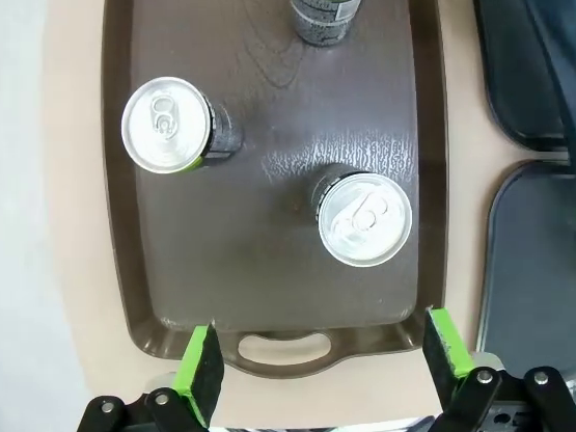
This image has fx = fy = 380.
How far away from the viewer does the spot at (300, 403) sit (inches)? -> 14.3in.
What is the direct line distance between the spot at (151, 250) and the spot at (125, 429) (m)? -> 0.257m.
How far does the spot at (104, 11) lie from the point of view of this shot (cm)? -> 27.0cm.
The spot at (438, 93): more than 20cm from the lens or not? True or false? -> True.
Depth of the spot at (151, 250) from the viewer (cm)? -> 33.0cm.
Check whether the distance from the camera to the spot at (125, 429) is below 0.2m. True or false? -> True.
